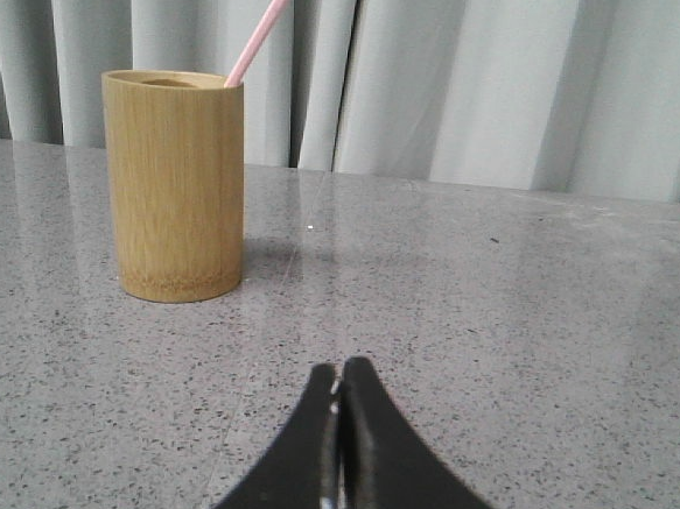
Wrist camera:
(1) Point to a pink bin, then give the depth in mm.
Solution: I'd need a view that shows the pink bin, and this one doesn't.
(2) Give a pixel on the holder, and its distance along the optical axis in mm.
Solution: <175, 185>, 318 mm
